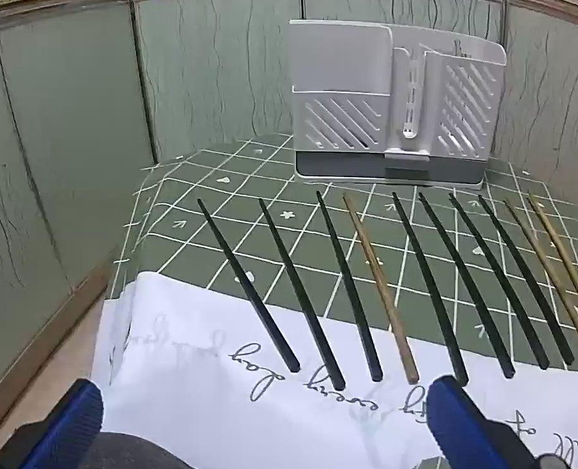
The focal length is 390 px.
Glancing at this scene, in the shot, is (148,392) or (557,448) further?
(148,392)

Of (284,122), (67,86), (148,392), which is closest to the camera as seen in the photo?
(148,392)

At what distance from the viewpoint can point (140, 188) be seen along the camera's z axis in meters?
0.49

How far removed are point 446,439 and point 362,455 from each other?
0.396 ft

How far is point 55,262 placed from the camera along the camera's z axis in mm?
775

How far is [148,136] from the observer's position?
1080mm

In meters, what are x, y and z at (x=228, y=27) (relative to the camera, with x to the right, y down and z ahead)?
(-0.138, -0.513, 0.858)

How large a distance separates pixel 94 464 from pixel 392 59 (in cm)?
43.2

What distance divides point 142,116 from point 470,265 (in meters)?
0.99

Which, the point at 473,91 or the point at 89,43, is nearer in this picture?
the point at 473,91

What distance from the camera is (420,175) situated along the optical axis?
0.45 meters

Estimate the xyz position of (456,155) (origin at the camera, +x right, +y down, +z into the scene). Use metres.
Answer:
(0.200, -0.098, 0.433)

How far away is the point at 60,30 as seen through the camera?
0.66m

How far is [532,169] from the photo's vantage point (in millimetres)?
823

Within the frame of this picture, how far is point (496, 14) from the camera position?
0.67 metres

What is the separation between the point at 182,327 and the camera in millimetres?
272

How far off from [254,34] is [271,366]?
0.84m

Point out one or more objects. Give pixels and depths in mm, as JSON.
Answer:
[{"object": "white slotted utensil holder", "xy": [397, 107], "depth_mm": 408}, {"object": "green checked cloth", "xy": [237, 177], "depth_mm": 475}]
